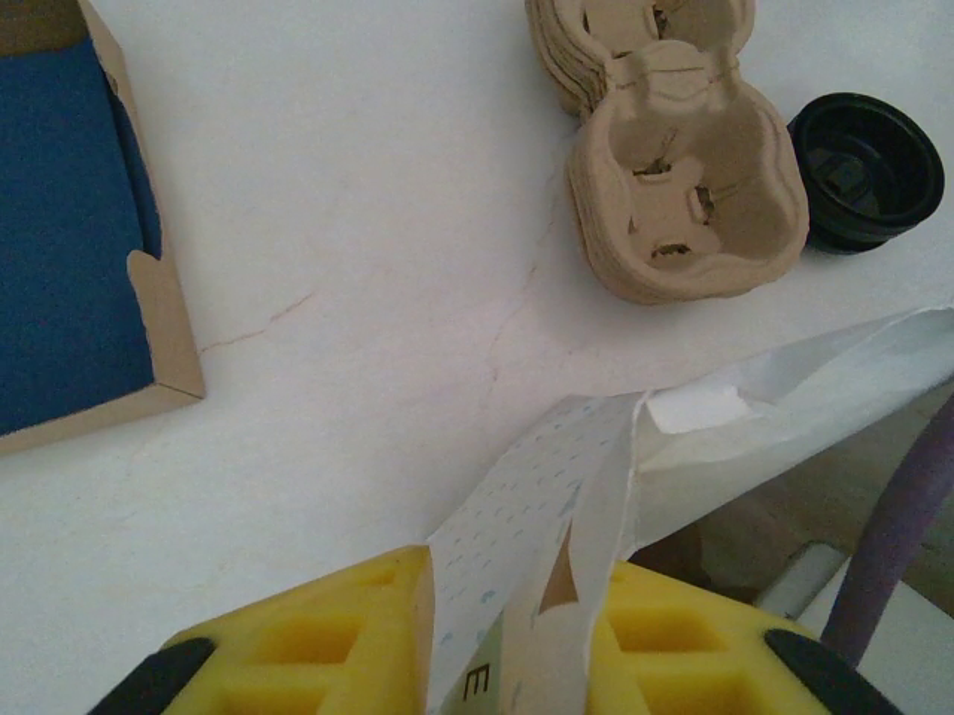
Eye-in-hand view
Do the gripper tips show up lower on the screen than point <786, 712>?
no
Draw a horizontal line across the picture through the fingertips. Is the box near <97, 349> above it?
yes
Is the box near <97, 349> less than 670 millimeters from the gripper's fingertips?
yes
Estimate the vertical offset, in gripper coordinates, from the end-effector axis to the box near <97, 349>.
down by 49 millimeters
